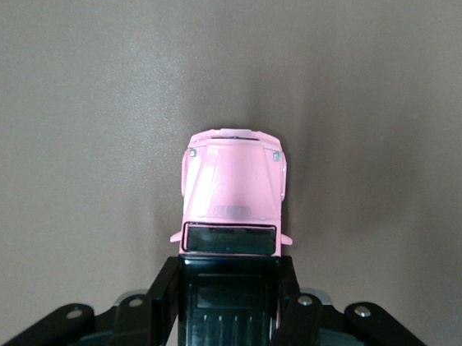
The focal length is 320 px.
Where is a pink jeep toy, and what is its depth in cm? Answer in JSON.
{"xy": [233, 168], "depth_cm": 14.4}
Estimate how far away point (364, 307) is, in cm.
10.7
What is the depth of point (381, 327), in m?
0.098
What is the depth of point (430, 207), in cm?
18.3
